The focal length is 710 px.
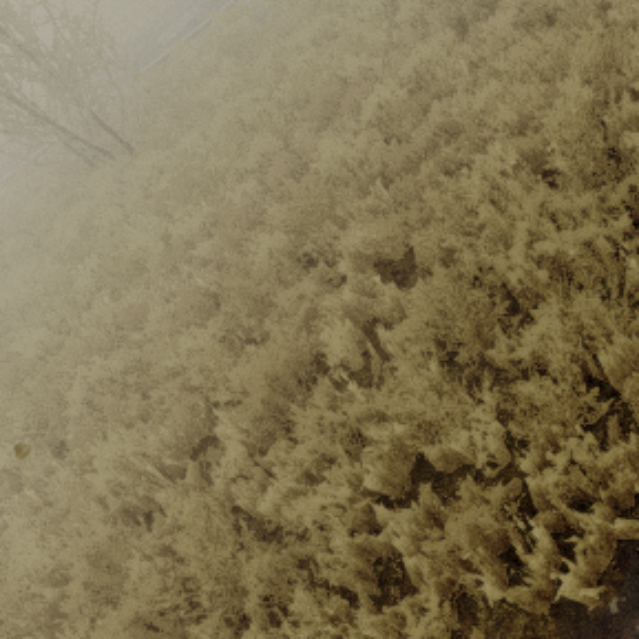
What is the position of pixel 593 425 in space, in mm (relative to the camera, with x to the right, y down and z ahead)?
(1691, 639, 4267)

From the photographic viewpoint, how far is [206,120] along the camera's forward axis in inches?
477

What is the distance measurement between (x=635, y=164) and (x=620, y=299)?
4.51 ft

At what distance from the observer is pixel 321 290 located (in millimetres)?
6990

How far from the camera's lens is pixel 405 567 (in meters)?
4.26

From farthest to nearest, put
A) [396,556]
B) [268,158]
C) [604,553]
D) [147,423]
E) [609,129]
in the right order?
1. [268,158]
2. [147,423]
3. [609,129]
4. [396,556]
5. [604,553]

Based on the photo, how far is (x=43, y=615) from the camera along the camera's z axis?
6403 millimetres

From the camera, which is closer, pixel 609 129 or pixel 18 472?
pixel 609 129

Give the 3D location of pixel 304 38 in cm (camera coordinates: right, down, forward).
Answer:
(-24, -465, 1130)

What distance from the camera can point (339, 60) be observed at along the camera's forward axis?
32.3 feet

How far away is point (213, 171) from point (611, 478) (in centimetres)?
784

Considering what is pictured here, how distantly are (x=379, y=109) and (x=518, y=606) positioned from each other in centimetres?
569

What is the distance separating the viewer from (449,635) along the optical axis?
4.12m

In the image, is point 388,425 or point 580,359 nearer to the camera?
point 580,359

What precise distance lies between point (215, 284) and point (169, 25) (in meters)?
15.8

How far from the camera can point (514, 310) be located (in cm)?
529

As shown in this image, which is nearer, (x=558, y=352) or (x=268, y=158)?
(x=558, y=352)

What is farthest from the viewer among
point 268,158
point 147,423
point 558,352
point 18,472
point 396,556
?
point 268,158

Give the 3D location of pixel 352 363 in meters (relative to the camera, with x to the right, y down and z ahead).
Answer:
(0.31, 0.33, 5.98)

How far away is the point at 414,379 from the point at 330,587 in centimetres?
136

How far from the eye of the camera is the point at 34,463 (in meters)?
8.03

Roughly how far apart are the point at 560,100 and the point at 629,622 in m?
3.97

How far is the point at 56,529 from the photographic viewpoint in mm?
6805
